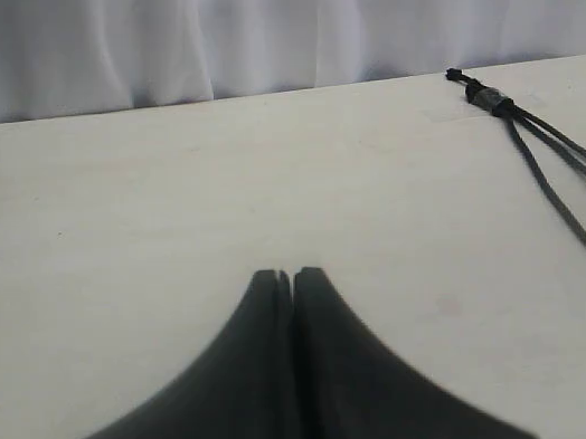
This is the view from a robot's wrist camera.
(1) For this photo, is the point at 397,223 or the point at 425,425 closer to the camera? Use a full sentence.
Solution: Of the point at 397,223 and the point at 425,425, the camera is closer to the point at 425,425.
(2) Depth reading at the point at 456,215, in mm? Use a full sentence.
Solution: From the viewpoint of this photo, the point at 456,215 is 458 mm away.
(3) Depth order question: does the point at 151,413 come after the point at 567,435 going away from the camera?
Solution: No.
